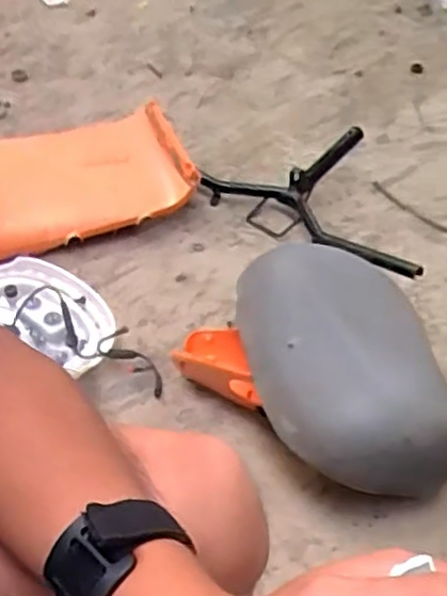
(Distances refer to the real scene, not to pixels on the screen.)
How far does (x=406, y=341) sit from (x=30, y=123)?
87.5cm

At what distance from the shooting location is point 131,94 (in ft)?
4.88

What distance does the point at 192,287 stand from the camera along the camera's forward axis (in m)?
1.12

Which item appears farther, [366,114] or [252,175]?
[366,114]

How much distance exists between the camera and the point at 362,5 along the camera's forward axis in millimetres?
1775

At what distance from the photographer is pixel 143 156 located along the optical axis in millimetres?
1184

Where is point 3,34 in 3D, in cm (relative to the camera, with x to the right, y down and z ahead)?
(-49.2, -58.4, 162.4)

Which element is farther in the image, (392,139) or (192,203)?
(392,139)

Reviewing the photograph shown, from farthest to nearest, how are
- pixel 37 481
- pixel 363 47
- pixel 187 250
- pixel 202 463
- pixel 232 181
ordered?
pixel 363 47
pixel 232 181
pixel 187 250
pixel 202 463
pixel 37 481

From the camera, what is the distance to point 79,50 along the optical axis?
1.56 metres

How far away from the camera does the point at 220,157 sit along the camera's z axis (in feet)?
4.50

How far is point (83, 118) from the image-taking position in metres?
1.41

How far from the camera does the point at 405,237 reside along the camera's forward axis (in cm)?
126.7

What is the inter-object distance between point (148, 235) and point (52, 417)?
2.962ft

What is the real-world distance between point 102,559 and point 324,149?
3.907 feet

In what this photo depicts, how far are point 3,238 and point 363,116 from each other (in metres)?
0.77

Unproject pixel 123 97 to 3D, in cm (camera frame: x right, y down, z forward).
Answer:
(-20.6, -40.2, 148.4)

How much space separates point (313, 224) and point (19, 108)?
623mm

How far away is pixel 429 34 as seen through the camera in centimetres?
169.9

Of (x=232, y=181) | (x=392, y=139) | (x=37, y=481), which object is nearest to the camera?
(x=37, y=481)

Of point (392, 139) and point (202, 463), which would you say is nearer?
point (202, 463)

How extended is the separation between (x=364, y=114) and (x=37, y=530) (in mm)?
1339

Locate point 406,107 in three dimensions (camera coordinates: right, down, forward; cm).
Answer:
(36.0, -37.4, 151.6)
